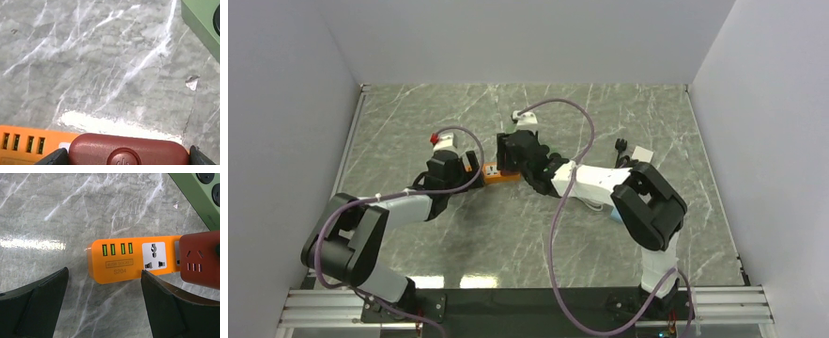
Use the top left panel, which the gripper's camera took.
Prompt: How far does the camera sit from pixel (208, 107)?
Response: 22.5 centimeters

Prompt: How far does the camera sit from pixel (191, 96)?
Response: 23.1 centimeters

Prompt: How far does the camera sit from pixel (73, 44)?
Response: 27.9 centimeters

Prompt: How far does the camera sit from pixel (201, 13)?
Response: 21.9 centimeters

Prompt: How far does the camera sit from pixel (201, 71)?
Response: 23.5 centimeters

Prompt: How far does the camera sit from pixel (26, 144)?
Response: 23.0 centimeters

